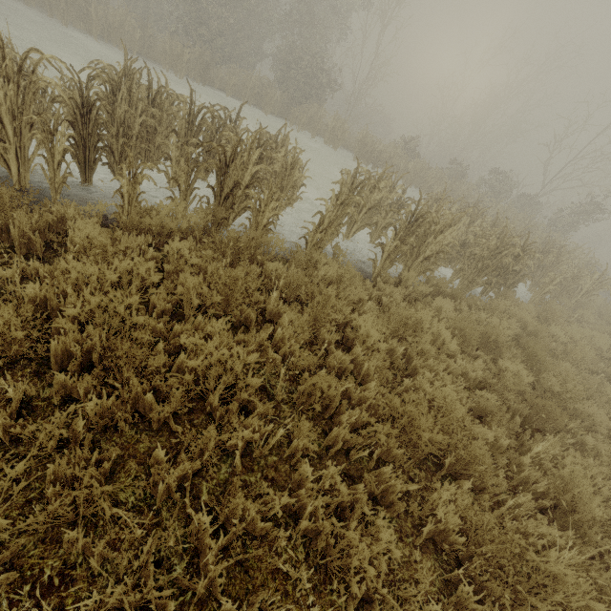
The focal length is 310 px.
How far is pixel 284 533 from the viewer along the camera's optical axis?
2.51 meters

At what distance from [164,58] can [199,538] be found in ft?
75.8

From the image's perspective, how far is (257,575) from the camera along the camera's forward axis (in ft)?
7.34

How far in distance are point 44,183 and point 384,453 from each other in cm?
642

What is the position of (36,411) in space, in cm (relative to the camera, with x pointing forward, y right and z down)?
(247, -217, 86)

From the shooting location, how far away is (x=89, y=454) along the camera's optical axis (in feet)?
6.97

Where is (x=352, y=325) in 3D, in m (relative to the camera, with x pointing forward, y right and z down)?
(4.52, 0.70, 0.29)

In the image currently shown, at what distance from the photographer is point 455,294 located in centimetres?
723

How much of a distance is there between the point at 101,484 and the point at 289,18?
27.8m

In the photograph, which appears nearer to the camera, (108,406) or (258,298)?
(108,406)

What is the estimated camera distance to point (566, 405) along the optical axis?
17.7ft

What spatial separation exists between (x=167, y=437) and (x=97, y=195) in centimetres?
465

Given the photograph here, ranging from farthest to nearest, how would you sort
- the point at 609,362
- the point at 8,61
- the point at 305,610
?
the point at 609,362
the point at 8,61
the point at 305,610

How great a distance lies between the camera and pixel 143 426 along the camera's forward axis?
2.70 metres

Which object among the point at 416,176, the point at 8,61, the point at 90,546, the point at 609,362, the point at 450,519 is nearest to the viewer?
the point at 90,546

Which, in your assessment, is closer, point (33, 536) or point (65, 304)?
point (33, 536)

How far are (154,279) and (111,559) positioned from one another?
2.56 meters

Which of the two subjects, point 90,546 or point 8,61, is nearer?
point 90,546

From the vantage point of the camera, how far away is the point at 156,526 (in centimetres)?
222

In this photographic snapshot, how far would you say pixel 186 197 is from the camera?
18.1 ft

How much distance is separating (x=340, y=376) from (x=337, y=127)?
19932 millimetres

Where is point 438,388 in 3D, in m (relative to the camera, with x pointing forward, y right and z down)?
(4.26, 1.86, 1.15)

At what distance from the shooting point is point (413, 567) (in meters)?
2.69
